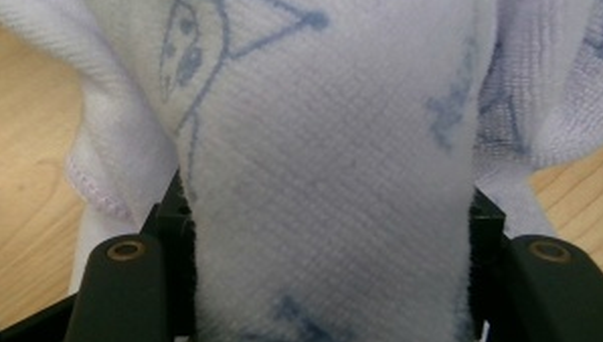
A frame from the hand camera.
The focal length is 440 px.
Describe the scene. A black two-jaw gripper is at the bottom of the view, with a pale, textured cloth with blue markings bunched up between its jaws. The cloth drapes outward on both sides over a light wood-grain surface.
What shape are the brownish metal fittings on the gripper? Round rings
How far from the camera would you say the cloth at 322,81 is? Depth: 0.064 m.
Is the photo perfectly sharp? No, it looks somewhat soft and grainy.
